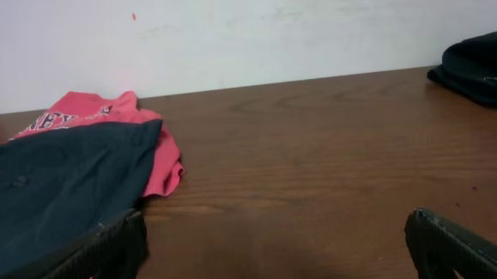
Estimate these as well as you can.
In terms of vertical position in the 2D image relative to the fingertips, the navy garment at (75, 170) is further up.
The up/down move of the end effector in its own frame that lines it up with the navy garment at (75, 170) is 125 millimetres down.
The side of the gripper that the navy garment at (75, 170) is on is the left.
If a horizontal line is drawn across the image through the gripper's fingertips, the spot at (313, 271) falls below it.
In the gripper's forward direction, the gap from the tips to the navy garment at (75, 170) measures 205 millimetres.
